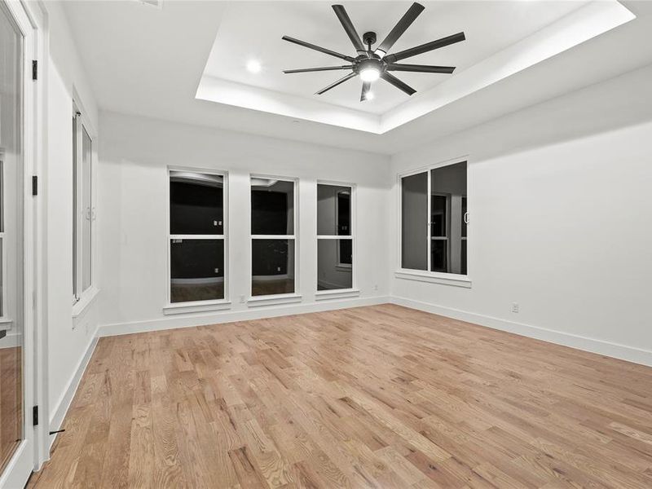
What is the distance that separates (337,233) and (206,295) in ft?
8.08

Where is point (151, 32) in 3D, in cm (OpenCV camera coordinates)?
(-137, -168, 289)

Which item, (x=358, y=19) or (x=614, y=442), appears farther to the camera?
(x=358, y=19)

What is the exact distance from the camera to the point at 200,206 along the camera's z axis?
17.5ft

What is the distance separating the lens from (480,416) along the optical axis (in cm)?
238

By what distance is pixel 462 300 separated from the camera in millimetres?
5214

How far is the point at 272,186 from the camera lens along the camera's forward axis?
19.4 feet

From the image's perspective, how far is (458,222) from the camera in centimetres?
547

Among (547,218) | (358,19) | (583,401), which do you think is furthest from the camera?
(547,218)

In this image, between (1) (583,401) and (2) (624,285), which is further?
(2) (624,285)

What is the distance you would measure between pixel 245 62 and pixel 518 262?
402 cm

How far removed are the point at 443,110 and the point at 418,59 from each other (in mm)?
824

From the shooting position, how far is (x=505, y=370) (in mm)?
3207

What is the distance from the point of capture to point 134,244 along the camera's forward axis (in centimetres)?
476

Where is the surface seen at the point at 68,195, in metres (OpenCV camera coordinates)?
(-1.86, -0.36, 2.67)

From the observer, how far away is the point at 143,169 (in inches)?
189

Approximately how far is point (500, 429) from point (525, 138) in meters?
3.58

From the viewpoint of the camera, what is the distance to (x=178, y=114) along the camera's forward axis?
468 cm

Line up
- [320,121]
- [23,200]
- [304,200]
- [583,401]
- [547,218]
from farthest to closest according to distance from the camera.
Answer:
1. [304,200]
2. [320,121]
3. [547,218]
4. [583,401]
5. [23,200]

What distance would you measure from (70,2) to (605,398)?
15.7 ft

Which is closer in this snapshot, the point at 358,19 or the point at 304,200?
the point at 358,19

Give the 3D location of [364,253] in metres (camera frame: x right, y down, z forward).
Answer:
(0.72, 0.17, 6.54)

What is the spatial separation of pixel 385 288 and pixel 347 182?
2.09 m
